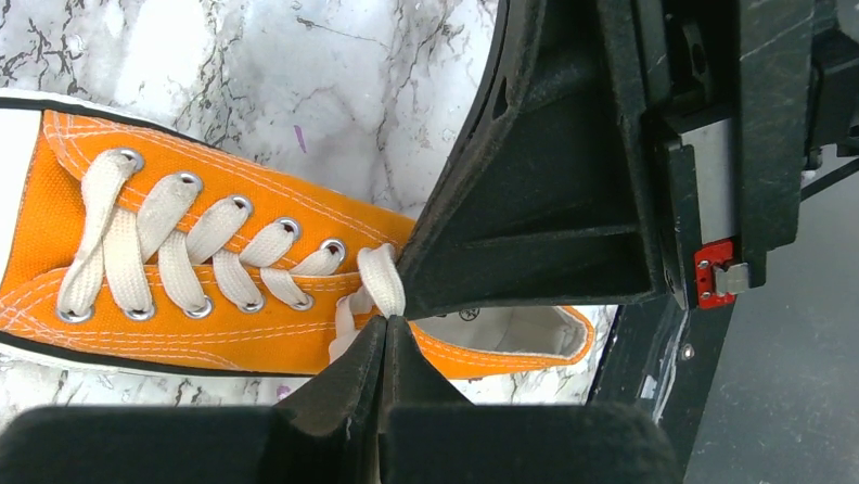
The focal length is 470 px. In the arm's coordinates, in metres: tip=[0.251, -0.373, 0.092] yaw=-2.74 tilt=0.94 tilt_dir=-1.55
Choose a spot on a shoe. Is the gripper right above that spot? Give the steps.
Shoe: at (152, 257)
Where the gripper would land: (319, 303)
Offset right in the picture: about -0.067 m
Offset up in the picture: about 0.022 m
Picture right, in the arm's axes = (cos(yaw), sin(yaw)) = (cos(-2.74), sin(-2.74)) = (-0.920, -0.391)
Picture up, in the arm's axes = (-sin(yaw), cos(yaw)) = (0.391, -0.920)
Move = offset right * picture right + offset up * picture up = -0.067 * (-0.920, -0.391) + 0.022 * (0.391, -0.920) = (0.070, 0.006) m
Target = tip + move = (0.251, -0.373) + (0.070, 0.006) = (0.321, -0.367) m
Length of the move = sqrt(0.070^2 + 0.006^2) = 0.070 m
Lined up (within 0.02 m)? 0.070 >= 0.02, so no
